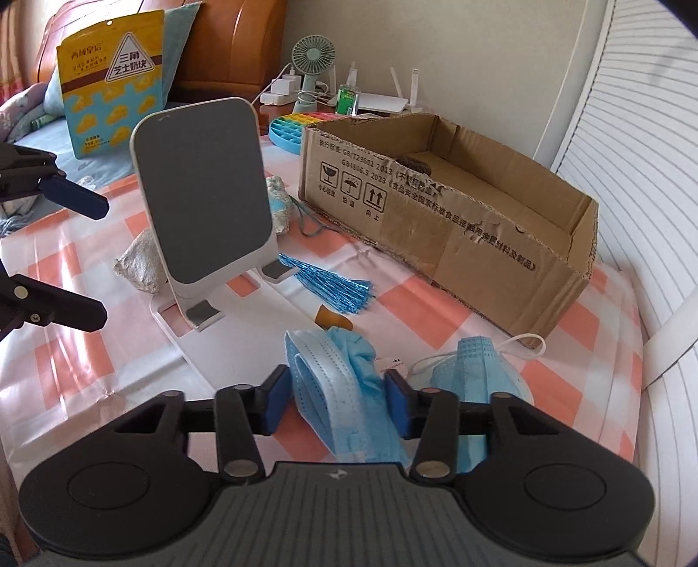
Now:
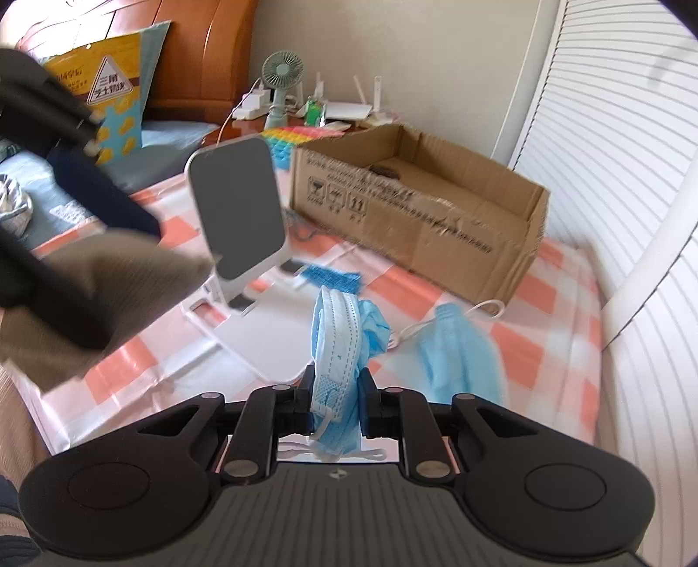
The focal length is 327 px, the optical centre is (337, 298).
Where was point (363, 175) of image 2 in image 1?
[383, 161]
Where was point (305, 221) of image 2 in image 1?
[314, 214]
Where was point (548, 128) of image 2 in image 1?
[593, 136]
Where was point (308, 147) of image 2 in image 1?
[322, 128]
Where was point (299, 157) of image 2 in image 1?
[310, 138]
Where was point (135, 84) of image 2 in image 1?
[158, 63]
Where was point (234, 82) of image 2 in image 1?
[264, 66]
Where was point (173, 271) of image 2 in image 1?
moved
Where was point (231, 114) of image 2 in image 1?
[259, 99]
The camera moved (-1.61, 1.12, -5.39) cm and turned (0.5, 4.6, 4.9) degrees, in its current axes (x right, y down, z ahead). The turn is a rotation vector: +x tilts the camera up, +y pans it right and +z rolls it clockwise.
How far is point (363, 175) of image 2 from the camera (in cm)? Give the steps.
Match in image 1: (383, 161)
Lens distortion: too large to triangulate
Depth ≈ 27.4 cm
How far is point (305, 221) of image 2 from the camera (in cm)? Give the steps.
Match in image 1: (314, 214)
Lens distortion: small
Corrected for the turn = (314, 214) rotated by (-0.5, -4.6, -4.9) degrees = (280, 220)
Disparity in x = 280 - 305 = -25 px
Pixels from centre = 280 - 337 = -57 px
Depth = (focal length × move right - pixels from centre × move ahead) / disparity = (327 × (-1.61) - (-57) × (-5.39)) / (-25) = (-526.47 - 307.23) / (-25) = -833.7 / (-25) = 33.3 cm
